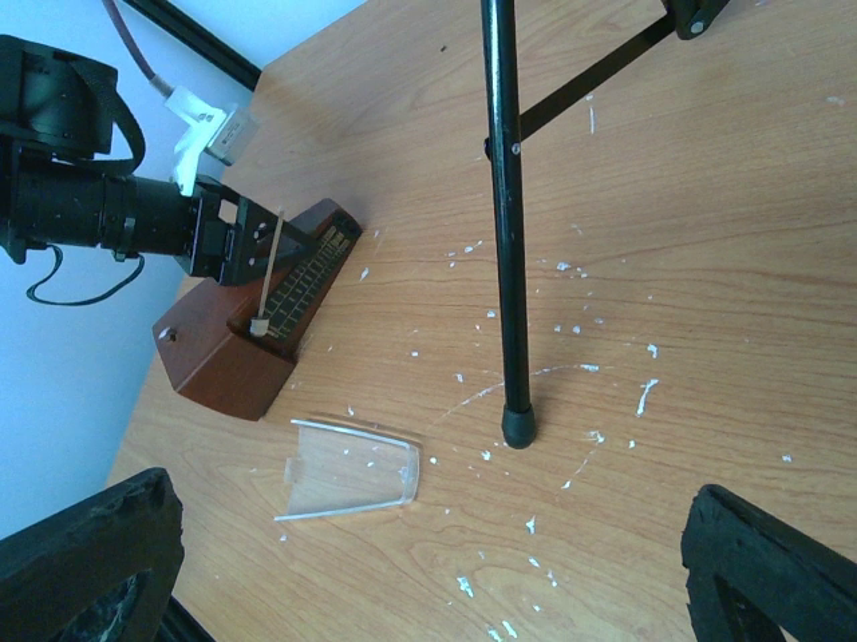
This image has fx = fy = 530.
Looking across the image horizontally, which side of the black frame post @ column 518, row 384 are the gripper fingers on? Left
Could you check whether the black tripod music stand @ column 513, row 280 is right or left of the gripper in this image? Right
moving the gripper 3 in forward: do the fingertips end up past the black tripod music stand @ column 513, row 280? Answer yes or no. No
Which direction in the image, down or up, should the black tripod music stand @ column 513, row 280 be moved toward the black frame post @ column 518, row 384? Down
